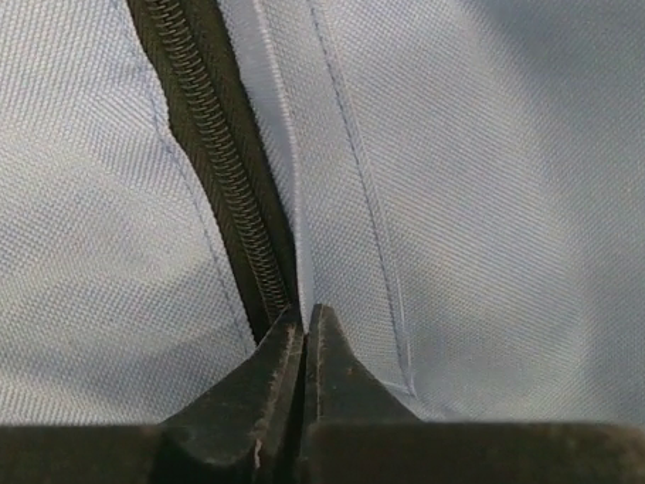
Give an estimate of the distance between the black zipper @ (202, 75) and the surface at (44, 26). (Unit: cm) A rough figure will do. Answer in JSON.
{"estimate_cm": 3}
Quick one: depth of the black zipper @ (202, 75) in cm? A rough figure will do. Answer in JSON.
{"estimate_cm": 14}
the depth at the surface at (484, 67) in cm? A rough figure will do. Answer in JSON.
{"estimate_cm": 15}
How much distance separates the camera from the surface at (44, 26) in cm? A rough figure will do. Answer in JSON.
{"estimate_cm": 13}
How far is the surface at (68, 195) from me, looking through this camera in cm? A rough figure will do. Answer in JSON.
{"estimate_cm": 14}
